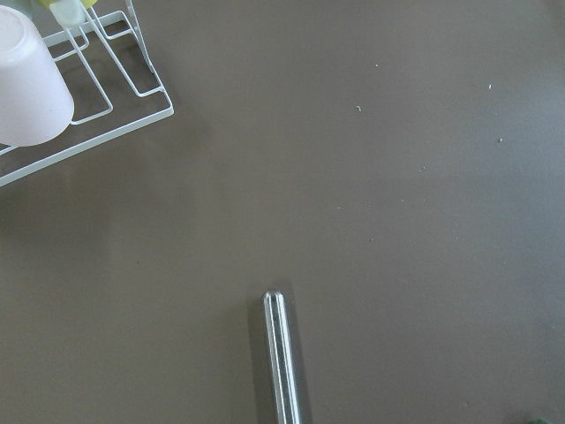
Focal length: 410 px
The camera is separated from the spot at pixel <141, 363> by 0.386 metres.
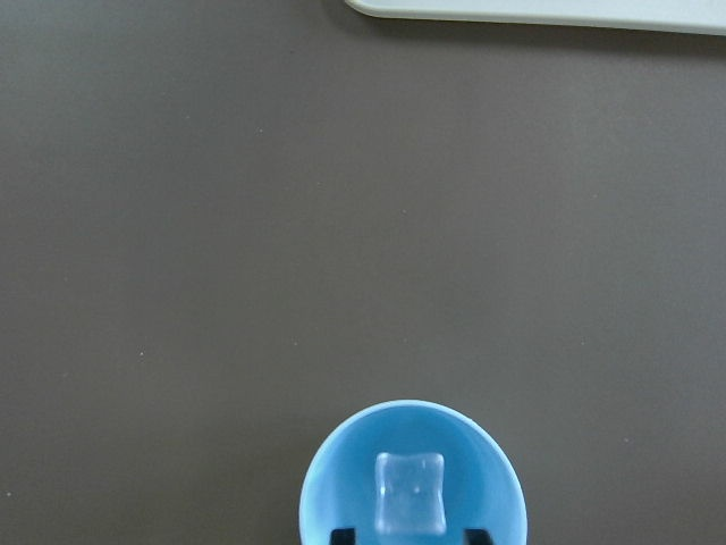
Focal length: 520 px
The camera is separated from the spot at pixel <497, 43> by 0.291 metres.
